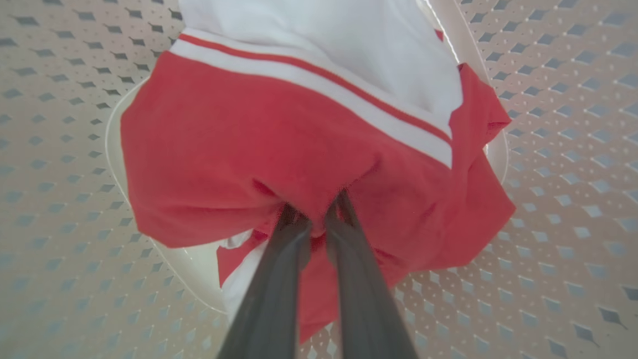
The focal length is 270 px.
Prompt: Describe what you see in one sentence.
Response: Dark gripper fingers are at a crumpled red and white piece of fabric inside a pale basket with perforated sides.

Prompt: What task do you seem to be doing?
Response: Handling laundry in a basket

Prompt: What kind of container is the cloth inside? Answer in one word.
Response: Basket

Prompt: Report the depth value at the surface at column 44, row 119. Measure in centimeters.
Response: 13.5 cm

